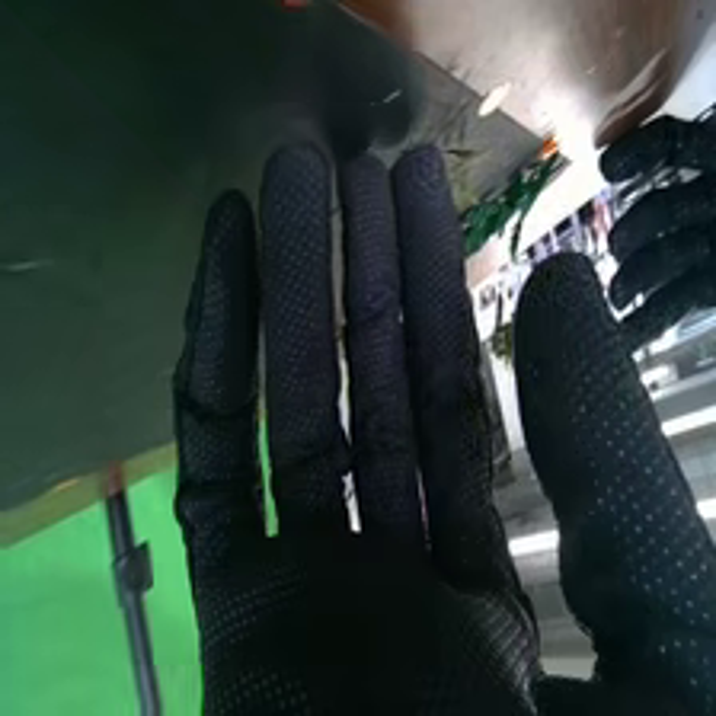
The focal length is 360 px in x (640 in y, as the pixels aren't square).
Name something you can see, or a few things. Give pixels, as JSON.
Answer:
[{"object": "leafy sprig", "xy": [506, 206]}]

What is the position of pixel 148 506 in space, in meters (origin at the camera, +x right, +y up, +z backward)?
(-0.664, -0.265, -1.118)

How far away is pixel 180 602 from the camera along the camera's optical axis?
114.0 cm

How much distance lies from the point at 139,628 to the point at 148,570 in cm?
3.5

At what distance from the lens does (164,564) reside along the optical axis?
3.682 feet

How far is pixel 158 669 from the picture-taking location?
105.8cm

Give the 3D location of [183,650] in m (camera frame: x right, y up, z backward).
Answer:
(-0.556, -0.519, -1.121)

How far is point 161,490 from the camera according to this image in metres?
1.157

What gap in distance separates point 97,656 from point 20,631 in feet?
0.552

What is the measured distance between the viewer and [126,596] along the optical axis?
15.26 inches

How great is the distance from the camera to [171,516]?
1.161 meters

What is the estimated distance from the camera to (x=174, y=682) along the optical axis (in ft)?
3.553

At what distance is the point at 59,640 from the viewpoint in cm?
91.7
